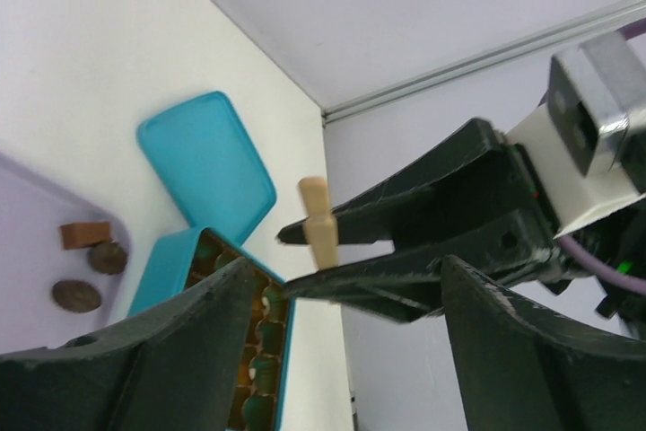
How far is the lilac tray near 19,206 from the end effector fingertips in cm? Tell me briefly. roughly 29.0 centimeters
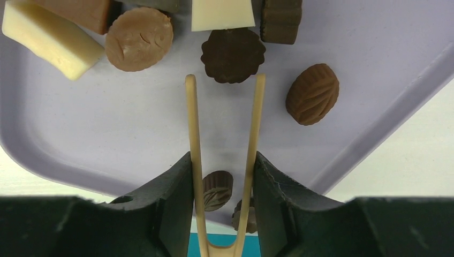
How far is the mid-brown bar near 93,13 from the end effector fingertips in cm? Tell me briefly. roughly 10.0 centimeters
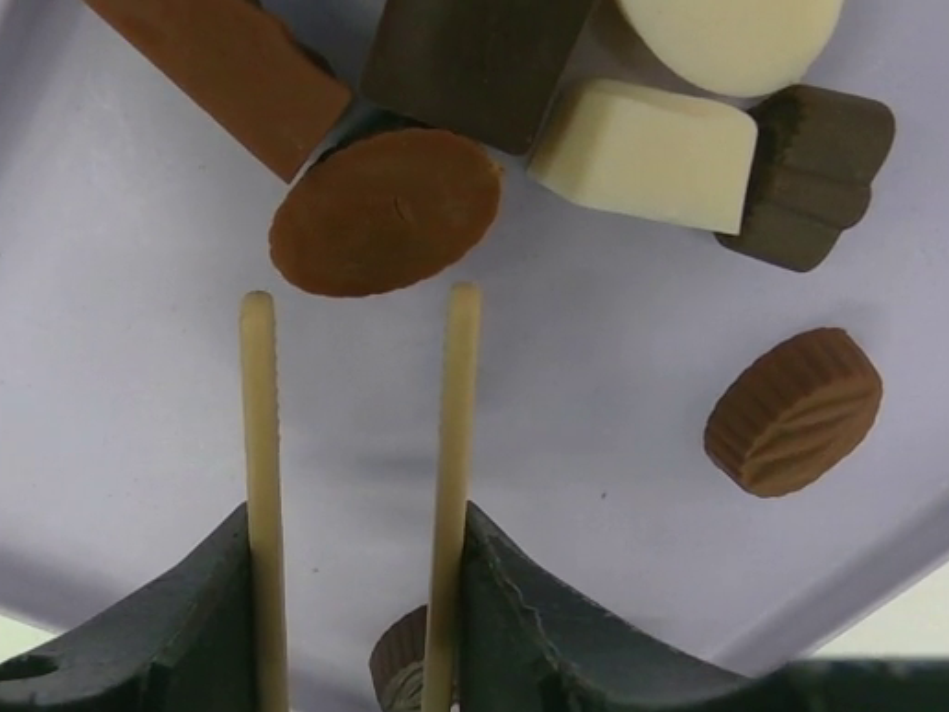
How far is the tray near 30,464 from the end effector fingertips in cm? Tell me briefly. roughly 6.9 centimeters
